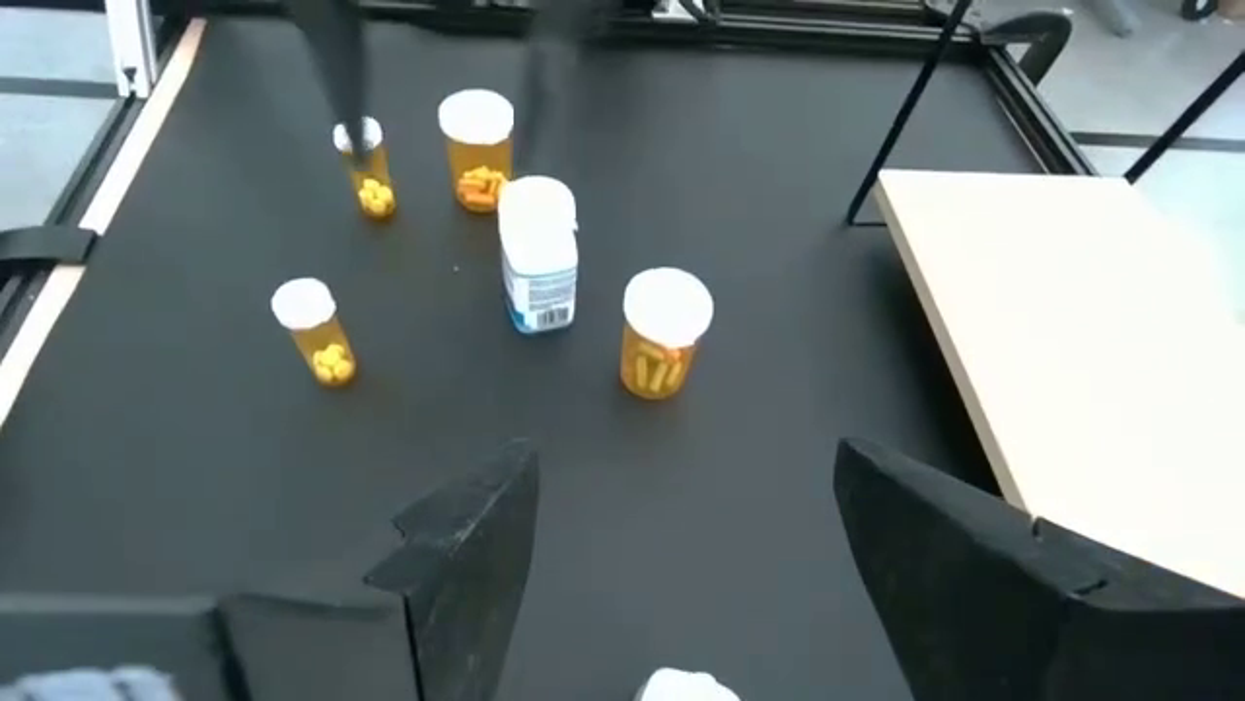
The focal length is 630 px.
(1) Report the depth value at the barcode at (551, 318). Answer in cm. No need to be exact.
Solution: Roughly 37 cm.
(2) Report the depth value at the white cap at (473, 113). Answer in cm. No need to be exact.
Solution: Roughly 40 cm.
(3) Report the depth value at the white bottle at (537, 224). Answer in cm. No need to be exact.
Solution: Roughly 32 cm.
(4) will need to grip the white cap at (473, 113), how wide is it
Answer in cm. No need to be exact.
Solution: I'd estimate 5 cm.
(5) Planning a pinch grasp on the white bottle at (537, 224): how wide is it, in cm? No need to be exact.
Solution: Approximately 4 cm.
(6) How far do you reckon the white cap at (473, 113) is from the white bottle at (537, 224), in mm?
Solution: Straight line: 123 mm.
